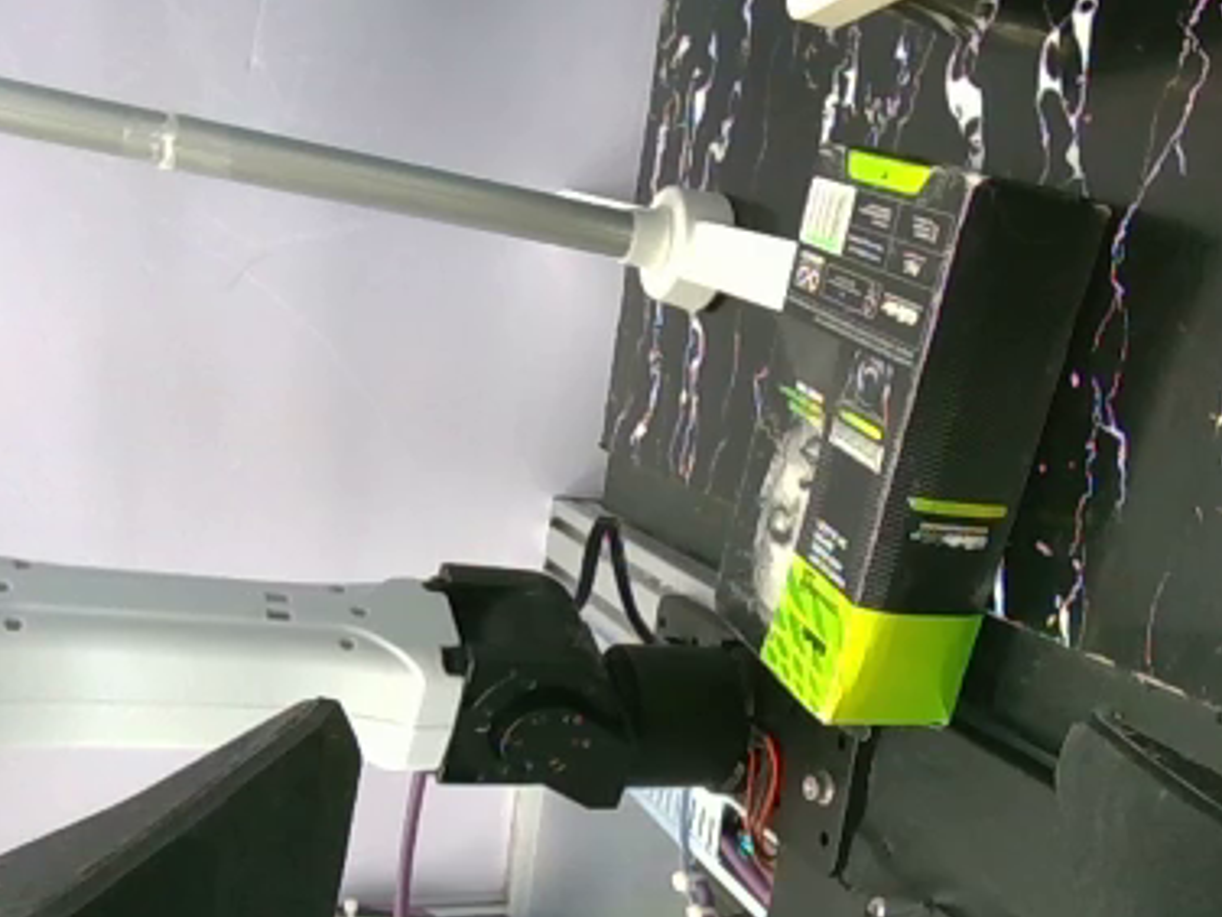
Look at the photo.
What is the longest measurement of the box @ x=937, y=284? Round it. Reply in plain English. It measures roughly 7 inches.
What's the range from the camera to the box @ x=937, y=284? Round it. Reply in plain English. I'd say 15 inches.
